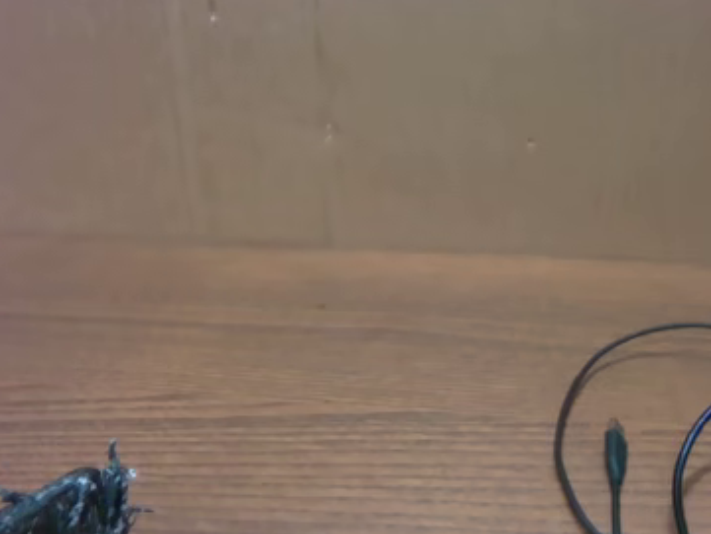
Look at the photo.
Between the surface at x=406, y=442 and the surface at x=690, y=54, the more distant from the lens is the surface at x=690, y=54.
